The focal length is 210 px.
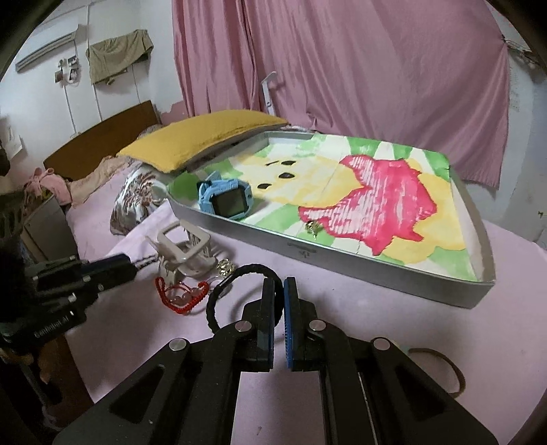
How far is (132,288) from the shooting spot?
173 mm

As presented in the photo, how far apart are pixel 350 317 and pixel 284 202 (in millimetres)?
149

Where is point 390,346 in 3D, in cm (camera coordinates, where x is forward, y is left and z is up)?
(6.4, -4.5, -4.5)

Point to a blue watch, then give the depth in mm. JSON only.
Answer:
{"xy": [225, 198], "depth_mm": 208}

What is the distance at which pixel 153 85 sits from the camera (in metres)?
1.709

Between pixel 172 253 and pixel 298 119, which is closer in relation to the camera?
pixel 172 253

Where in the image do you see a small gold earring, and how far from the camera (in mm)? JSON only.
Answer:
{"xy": [312, 227], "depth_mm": 206}

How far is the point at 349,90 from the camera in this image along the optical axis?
3.188 feet

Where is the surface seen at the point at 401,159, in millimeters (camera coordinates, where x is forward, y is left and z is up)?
(277, -202, 114)

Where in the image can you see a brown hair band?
(441,369)

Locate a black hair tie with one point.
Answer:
(239,291)

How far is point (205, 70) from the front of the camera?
129.4 centimetres

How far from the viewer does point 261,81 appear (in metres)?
1.174

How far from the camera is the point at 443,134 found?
0.793 meters

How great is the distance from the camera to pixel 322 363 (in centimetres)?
6.3

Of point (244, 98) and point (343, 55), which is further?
point (244, 98)

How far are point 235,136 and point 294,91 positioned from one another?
843mm

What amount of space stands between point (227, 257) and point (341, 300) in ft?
0.358

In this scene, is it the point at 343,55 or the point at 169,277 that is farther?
the point at 343,55

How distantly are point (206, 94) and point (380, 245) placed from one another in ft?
6.251

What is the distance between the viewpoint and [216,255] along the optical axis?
19.8 cm
